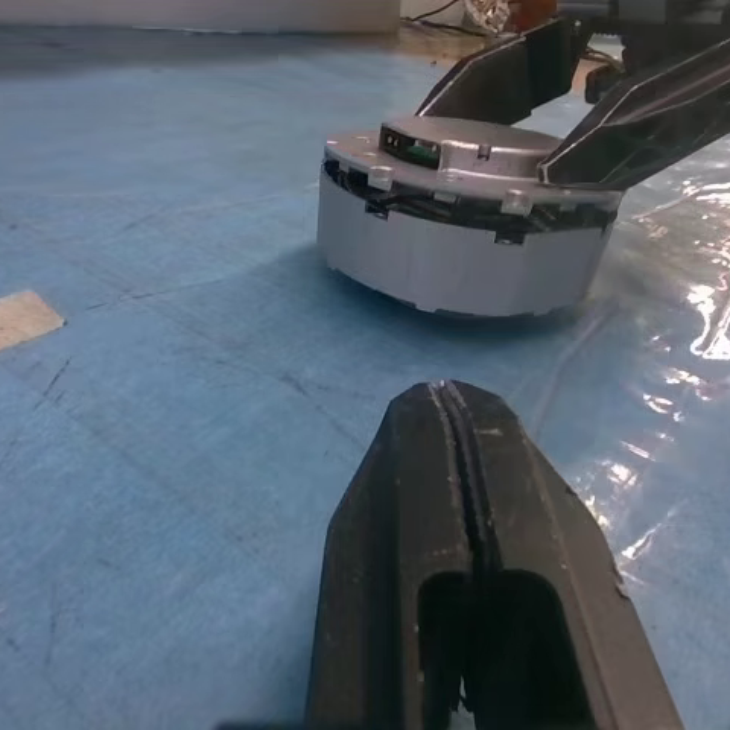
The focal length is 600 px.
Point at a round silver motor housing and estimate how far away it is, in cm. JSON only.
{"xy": [438, 213], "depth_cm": 15.3}
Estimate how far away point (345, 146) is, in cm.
17.2
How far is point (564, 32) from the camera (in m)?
0.21
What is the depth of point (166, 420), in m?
0.13
